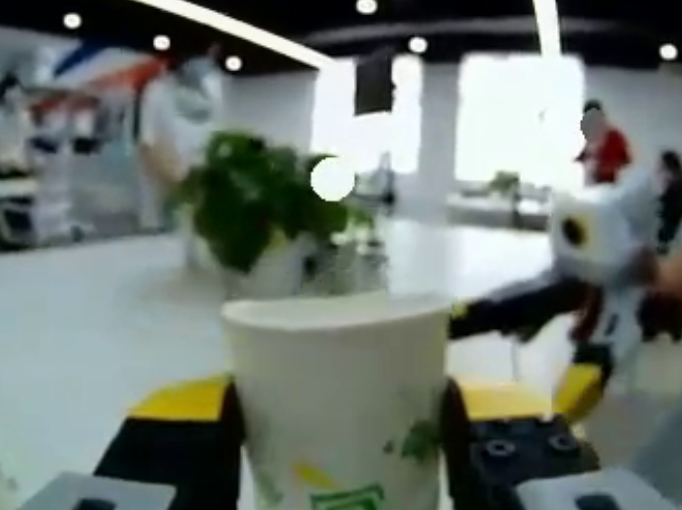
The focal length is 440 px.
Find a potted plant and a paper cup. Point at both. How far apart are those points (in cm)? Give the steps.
Potted plant: pixel (251, 202), depth ≈ 72.4 cm
Paper cup: pixel (338, 376), depth ≈ 8.5 cm
Difference in the image plane ≈ 13.3 cm
Depth difference = 72.4 − 8.5 = 63.9 cm
Straight-line distance = √(difference in the image plane² + depth difference²) = √(13.3² + 63.9²) = 65.3 cm
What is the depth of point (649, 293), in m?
0.281
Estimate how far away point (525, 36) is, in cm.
479.1
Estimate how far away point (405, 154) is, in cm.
555.2
